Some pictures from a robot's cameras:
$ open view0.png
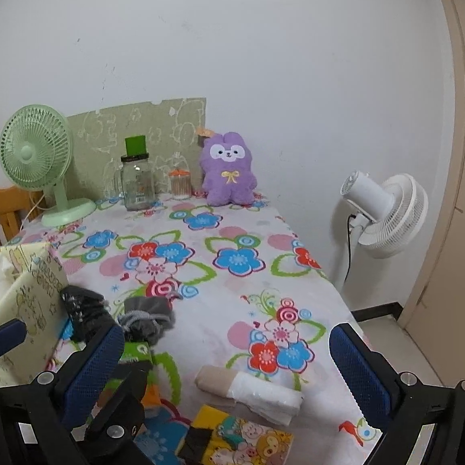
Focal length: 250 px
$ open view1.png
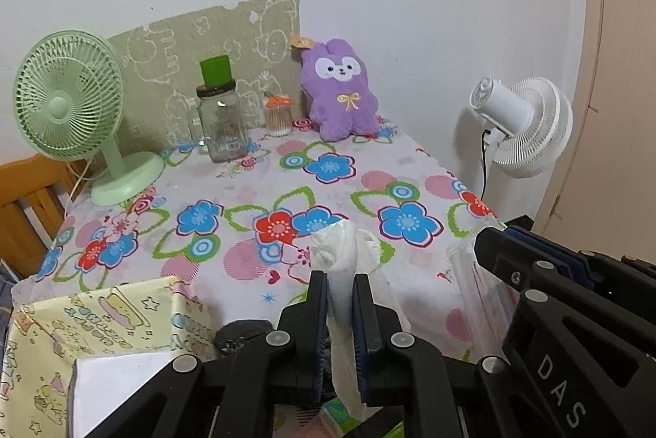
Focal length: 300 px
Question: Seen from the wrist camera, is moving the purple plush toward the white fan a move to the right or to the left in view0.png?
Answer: right

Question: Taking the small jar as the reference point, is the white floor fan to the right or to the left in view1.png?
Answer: right

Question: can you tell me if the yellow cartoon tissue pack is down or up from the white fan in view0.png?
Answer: down

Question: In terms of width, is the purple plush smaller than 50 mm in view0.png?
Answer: nope

